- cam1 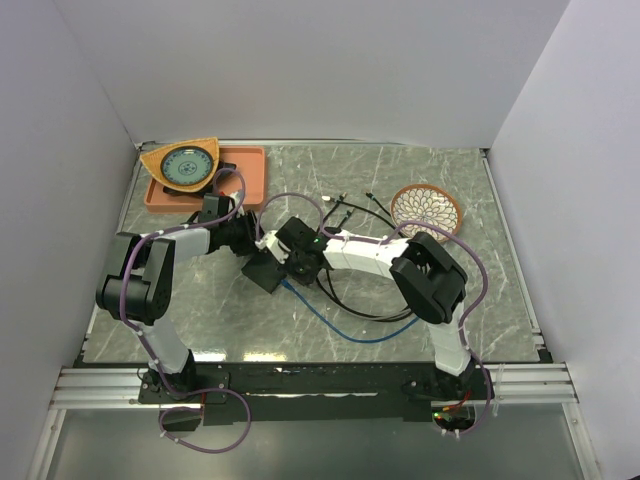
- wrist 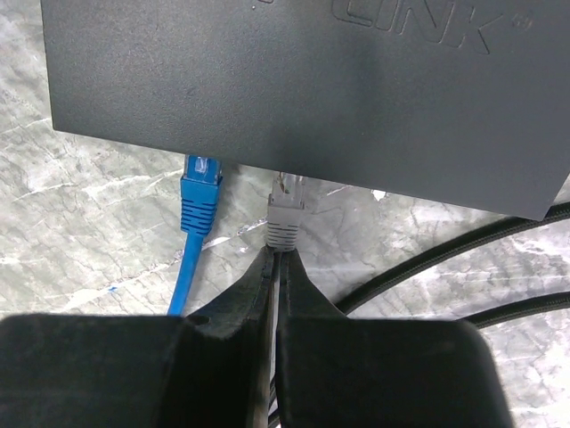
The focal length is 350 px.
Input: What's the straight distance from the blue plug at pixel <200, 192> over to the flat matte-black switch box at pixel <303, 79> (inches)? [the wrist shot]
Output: 2.2 inches
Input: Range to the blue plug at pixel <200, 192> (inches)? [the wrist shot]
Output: 5.0 inches
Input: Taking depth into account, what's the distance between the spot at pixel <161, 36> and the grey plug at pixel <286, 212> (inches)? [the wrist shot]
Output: 2.7 inches
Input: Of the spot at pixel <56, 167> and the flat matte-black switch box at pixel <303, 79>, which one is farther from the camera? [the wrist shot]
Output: The spot at pixel <56, 167>
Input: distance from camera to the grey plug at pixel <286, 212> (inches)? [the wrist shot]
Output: 5.1 inches
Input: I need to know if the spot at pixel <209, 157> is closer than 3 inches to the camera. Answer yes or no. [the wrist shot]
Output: No
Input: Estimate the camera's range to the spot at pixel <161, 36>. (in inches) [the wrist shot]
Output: 3.7 inches
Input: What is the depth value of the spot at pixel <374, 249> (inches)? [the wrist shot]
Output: 6.0 inches
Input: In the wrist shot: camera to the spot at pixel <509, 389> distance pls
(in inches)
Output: 7.6 inches
